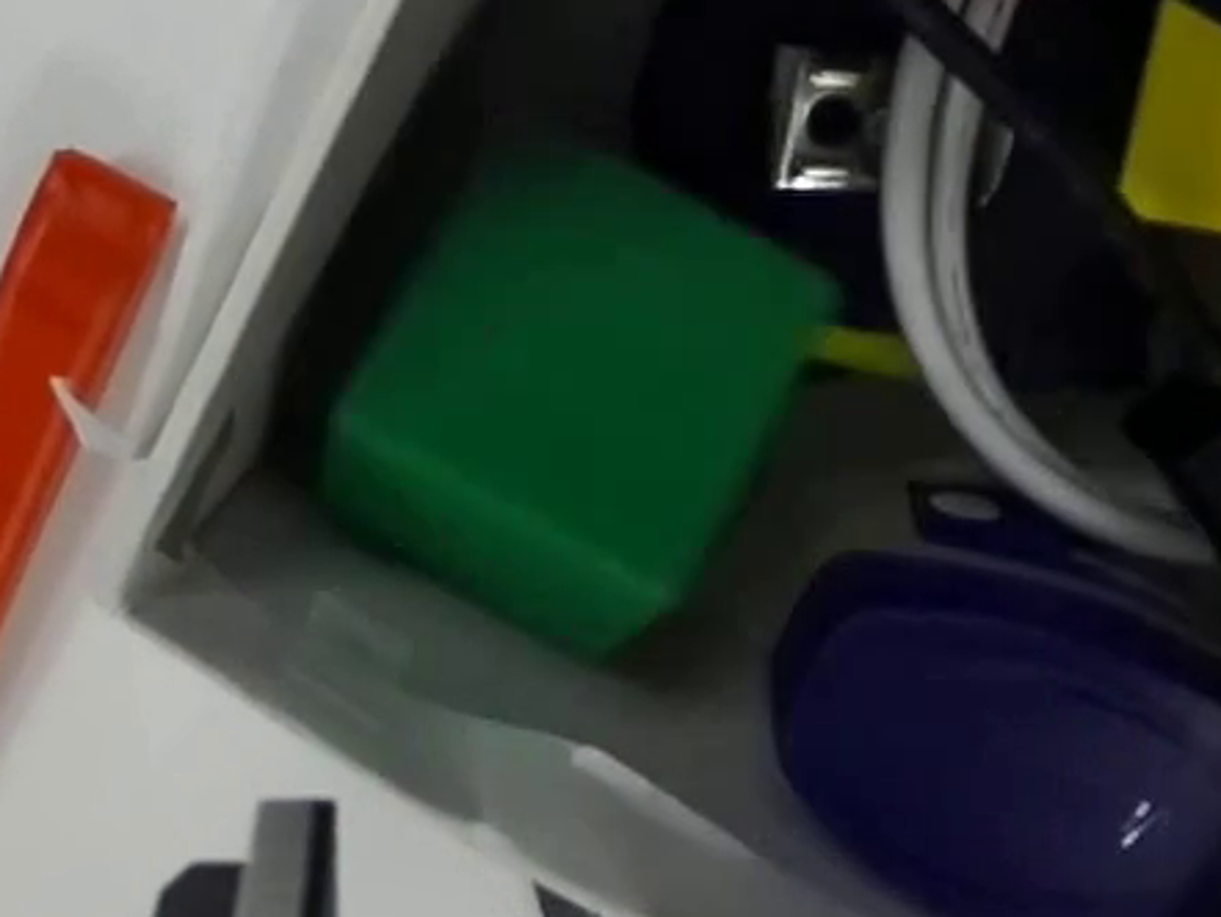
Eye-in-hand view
Is the green block's width under 4 cm?
A: No
B: Yes
Answer: A
At what distance from the camera does the green block appear?
A: 49.3 cm
B: 25.3 cm
Answer: B
